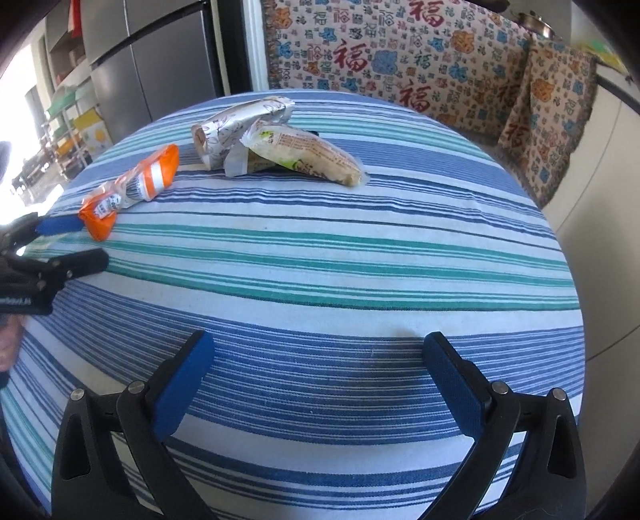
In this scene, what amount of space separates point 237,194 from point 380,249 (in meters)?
0.106

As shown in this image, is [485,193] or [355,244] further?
[485,193]

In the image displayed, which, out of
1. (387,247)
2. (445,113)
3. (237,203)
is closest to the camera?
(387,247)

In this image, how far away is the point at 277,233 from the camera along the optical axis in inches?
5.61

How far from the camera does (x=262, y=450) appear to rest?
7.7cm

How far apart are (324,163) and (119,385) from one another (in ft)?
0.633

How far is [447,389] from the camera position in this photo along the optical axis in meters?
0.078

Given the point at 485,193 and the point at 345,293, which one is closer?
the point at 345,293

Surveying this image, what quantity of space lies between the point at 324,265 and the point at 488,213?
0.459 ft

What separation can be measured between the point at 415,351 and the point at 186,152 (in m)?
0.268

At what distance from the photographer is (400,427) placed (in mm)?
82

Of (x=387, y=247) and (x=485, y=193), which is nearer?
(x=387, y=247)

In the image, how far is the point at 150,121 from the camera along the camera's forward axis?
33.59 inches

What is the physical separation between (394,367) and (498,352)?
6.0 centimetres

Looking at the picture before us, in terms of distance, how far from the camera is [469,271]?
0.412 feet

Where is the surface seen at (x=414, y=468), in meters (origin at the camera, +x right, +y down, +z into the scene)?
(0.040, 0.083, 0.070)

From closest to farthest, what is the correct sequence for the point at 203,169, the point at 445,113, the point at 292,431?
the point at 292,431
the point at 203,169
the point at 445,113

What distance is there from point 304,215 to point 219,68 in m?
0.944

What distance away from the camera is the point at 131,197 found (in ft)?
0.545

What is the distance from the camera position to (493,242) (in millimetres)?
139

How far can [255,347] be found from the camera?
10.4 centimetres

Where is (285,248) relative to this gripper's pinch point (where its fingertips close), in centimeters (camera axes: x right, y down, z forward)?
(-1.8, -4.6, 0.6)

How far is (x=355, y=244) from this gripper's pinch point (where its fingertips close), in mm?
53

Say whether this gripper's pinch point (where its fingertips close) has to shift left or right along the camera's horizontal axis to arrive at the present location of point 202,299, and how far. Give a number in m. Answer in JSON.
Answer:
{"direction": "left", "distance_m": 0.061}

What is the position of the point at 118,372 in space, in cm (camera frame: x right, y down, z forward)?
(-10.7, 5.7, 9.1)

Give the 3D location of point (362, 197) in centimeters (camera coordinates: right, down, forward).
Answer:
(3.1, -4.6, 16.1)

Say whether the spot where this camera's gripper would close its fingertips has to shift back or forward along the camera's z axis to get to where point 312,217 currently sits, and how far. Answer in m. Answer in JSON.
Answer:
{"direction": "forward", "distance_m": 0.021}
